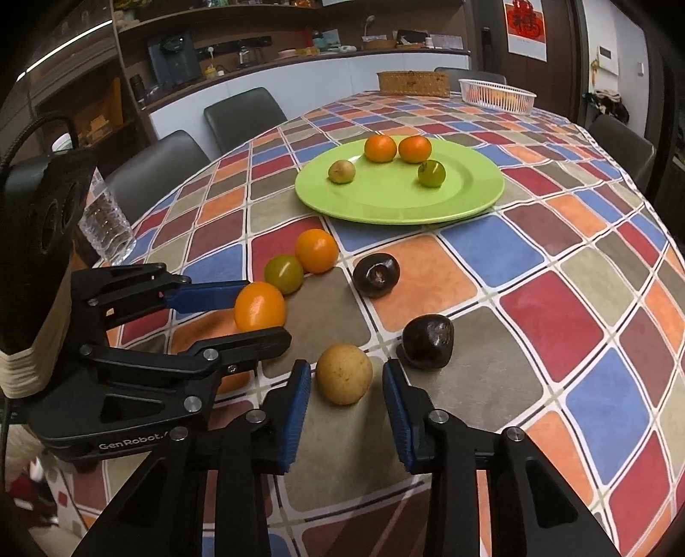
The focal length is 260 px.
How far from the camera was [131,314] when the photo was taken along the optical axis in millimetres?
116

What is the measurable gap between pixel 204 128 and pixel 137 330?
103.8 cm

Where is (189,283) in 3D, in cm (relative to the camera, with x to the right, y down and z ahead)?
(-9.7, -0.7, 14.2)

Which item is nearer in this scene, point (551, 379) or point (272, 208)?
point (551, 379)

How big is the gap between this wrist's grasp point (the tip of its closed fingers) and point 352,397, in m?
0.017

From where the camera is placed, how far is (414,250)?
0.191 m

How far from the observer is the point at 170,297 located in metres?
0.130

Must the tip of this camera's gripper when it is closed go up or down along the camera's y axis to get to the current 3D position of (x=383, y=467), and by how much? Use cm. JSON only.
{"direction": "down", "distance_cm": 4.3}

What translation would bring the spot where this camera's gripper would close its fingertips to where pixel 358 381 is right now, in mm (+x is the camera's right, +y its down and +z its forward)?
(4, 3, -13)

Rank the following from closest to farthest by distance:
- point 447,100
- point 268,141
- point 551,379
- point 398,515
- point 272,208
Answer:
point 398,515
point 551,379
point 272,208
point 268,141
point 447,100

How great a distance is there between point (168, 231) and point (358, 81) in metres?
1.996

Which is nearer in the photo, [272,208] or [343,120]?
[272,208]

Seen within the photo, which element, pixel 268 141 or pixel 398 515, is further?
pixel 268 141

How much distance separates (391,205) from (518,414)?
0.194 metres

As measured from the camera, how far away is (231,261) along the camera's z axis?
22.0 cm

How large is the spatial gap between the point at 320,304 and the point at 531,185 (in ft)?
0.927

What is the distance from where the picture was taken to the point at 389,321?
0.508ft

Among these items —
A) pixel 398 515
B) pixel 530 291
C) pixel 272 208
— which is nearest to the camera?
pixel 398 515

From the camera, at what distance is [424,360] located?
12.1cm

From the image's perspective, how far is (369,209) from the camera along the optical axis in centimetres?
21.1

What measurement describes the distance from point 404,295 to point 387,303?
0.040ft

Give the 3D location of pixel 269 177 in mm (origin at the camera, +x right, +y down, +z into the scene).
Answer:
(-109, -165, 335)

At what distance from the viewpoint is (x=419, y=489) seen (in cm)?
9.3

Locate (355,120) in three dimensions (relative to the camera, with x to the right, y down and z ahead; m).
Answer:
(0.020, -0.389, 0.496)

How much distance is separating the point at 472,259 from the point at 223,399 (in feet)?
0.626

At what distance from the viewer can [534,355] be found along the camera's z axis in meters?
0.122

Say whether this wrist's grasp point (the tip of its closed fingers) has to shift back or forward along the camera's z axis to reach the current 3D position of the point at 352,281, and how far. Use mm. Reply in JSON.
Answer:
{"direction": "forward", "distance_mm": 52}
